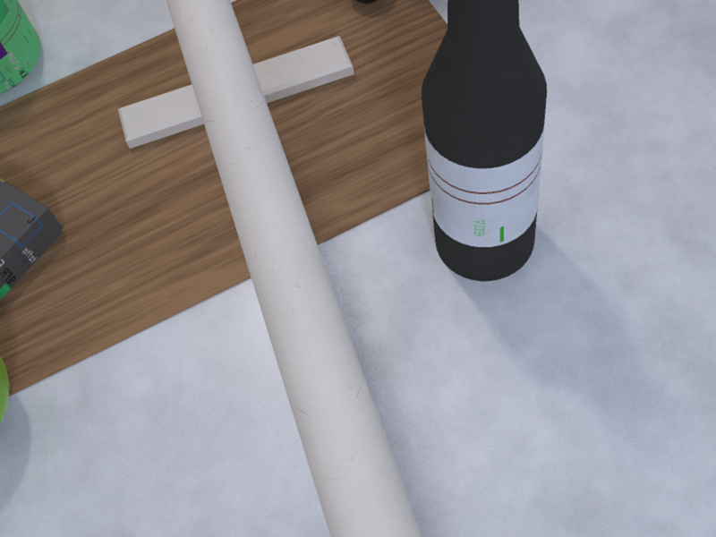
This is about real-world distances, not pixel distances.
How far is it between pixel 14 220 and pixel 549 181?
1.091 ft

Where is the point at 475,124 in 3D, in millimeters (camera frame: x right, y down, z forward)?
(54, -66, 434)

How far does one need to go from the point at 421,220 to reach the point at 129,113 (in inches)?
8.46

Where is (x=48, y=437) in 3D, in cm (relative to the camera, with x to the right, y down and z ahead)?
(-17.8, 9.7, 54.2)

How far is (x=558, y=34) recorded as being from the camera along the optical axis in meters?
0.644

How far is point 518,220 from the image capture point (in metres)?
0.509

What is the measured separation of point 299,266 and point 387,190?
0.324 metres

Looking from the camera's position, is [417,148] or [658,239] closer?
[658,239]

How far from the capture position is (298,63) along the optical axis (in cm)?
64.0

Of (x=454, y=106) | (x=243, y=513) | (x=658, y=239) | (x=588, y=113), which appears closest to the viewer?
(x=454, y=106)

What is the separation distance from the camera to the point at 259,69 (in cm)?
64.2

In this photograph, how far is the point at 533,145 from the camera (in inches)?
18.11

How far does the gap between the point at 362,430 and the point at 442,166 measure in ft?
0.800

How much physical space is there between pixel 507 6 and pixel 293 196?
0.152 metres

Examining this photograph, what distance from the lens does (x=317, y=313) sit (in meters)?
0.269

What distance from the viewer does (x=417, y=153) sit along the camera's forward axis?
607mm

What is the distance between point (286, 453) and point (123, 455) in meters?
0.094

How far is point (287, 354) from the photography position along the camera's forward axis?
266 millimetres

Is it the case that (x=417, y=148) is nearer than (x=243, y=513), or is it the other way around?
(x=243, y=513)

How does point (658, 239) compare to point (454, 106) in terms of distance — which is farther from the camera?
point (658, 239)

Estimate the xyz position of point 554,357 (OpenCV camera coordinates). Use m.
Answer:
(0.110, 0.050, 0.529)

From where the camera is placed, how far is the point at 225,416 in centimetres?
53.5

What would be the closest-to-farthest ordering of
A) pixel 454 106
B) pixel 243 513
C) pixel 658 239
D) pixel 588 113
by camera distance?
1. pixel 454 106
2. pixel 243 513
3. pixel 658 239
4. pixel 588 113
